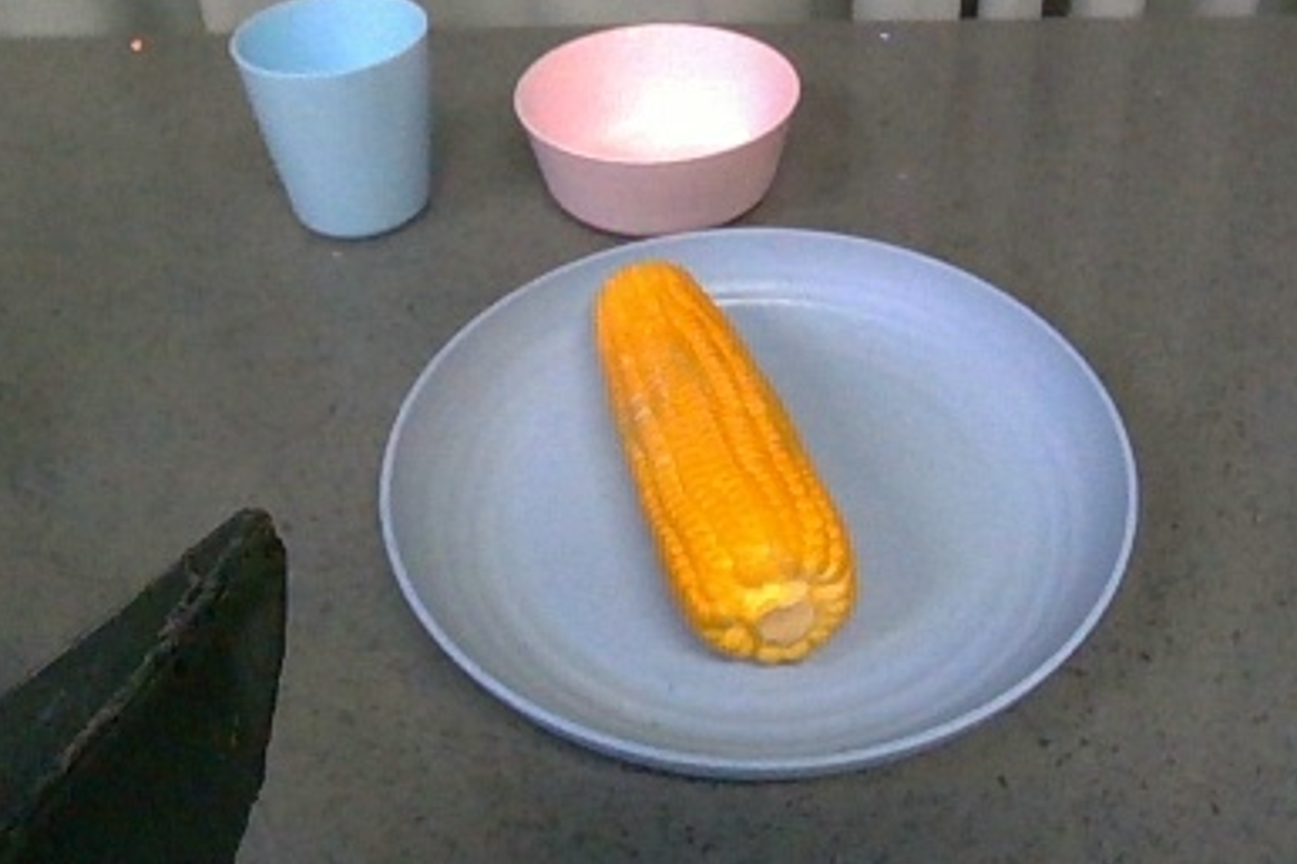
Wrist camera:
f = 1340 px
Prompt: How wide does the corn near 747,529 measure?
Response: ~4.9 cm

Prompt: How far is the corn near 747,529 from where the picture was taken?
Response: ~35.0 cm

